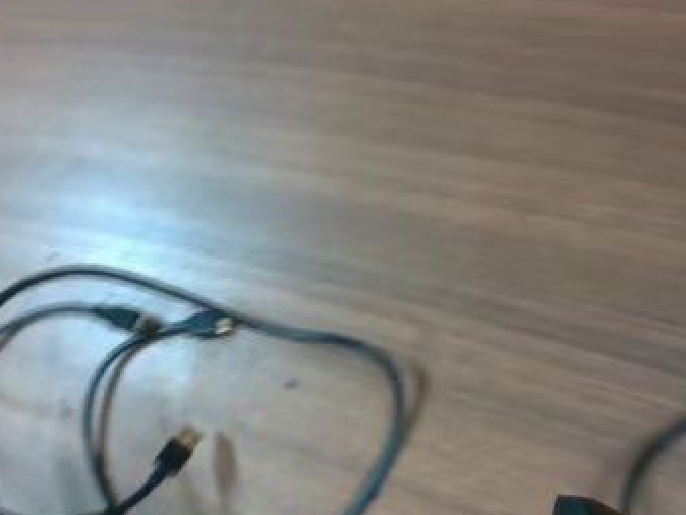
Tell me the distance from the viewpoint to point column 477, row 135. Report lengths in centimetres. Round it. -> 40 centimetres
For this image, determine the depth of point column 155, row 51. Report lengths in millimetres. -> 470 millimetres
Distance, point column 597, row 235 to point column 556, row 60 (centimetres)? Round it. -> 11 centimetres
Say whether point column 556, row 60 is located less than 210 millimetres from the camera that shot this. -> no
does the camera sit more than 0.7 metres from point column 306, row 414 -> no
